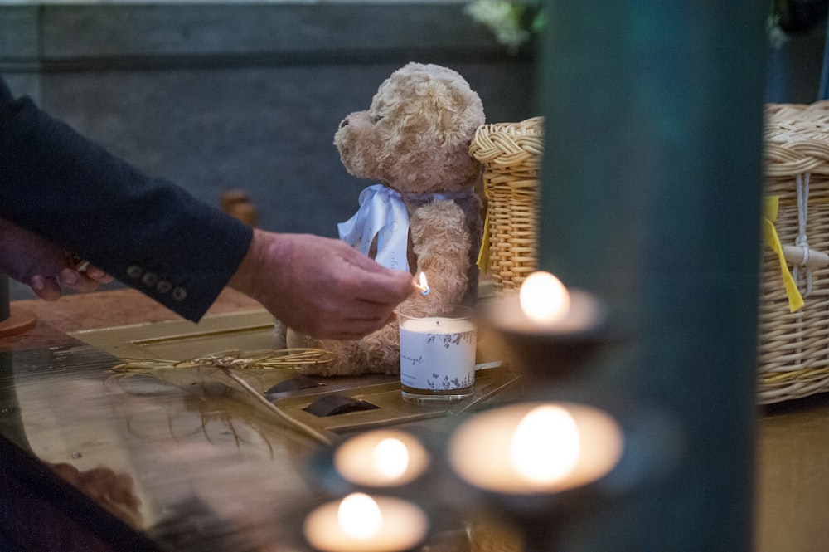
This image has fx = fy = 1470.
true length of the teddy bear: 1.1ft
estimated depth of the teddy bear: 5.1ft
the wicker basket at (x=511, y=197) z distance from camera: 4.8ft
